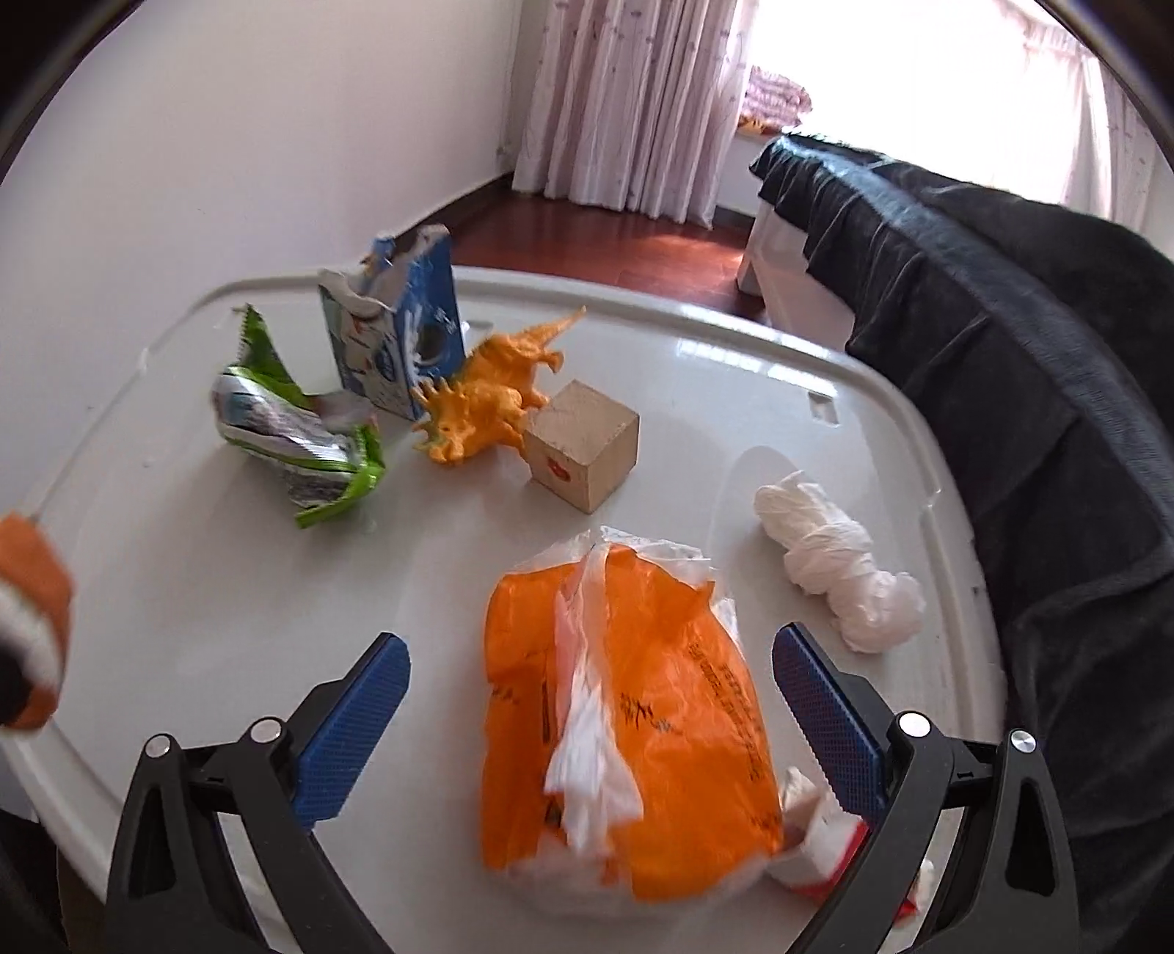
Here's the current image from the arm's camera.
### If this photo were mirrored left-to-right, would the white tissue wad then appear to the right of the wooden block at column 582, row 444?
No.

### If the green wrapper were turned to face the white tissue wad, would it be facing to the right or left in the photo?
Right.

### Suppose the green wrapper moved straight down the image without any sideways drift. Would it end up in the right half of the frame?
No.

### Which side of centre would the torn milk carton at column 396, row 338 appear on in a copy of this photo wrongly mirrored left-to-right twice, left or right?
Left.

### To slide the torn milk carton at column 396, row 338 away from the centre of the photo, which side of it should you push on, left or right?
Right.

